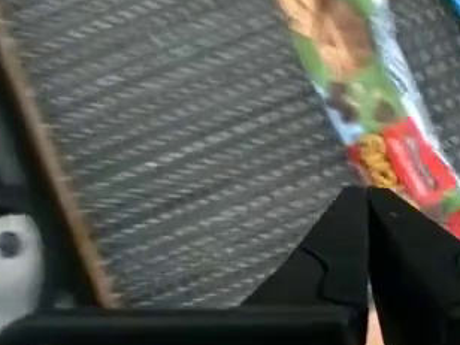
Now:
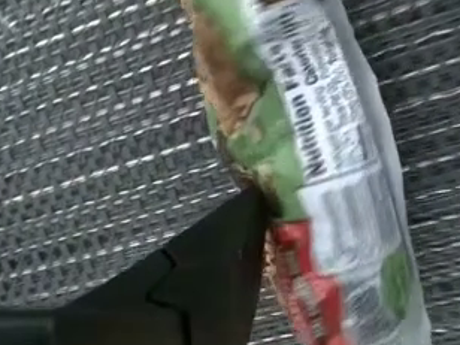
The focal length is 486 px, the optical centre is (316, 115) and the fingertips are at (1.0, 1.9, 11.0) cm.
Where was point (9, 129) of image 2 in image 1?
[152, 115]
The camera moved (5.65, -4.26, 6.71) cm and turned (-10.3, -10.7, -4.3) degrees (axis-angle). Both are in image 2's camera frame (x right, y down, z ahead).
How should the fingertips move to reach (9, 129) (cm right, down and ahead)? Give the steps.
Same point in image 1: (152, 115)
Lens distortion: small
Corrected for the turn = (152, 115) rotated by (10.3, 10.7, 4.3) degrees = (250, 20)
Shift in x = 250 − 9 = 241 px
Pixels from centre = 250 − 316 = -66 px
Depth = (focal length × move right − pixels from centre × move ahead) / shift = (486 × 5.65 − (-66) × 6.71) / 241 = (2745.9 − (-442.86)) / 241 = 3188.76 / 241 = 13.2 cm
Right of the camera = (x − centre x) × depth / focal length = (9 − 316) × 13.2 / 486 = -8.3 cm
Down from the camera = (y − centre y) × depth / focal length = (129 − 115) × 13.2 / 486 = 0.4 cm
Offset = (right, down, depth) − fingertips = (-8.3, 0.4, 13.2) − (1.0, 1.9, 11.0) = (-9.3, -1.5, 2.2) cm
Between the fingers? no
